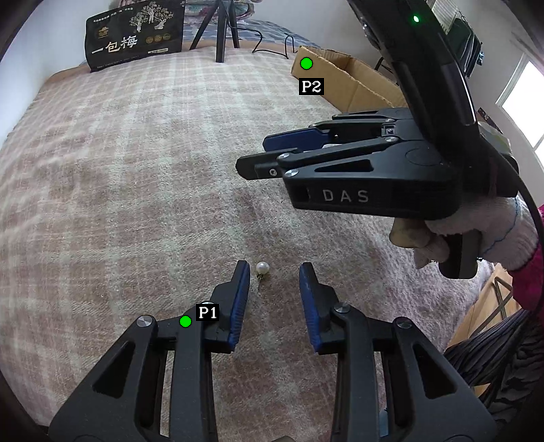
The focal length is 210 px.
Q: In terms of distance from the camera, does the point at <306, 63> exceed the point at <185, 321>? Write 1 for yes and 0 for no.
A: 1
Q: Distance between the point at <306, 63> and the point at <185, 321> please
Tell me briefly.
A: The distance separating the point at <306, 63> and the point at <185, 321> is roughly 0.377 metres.
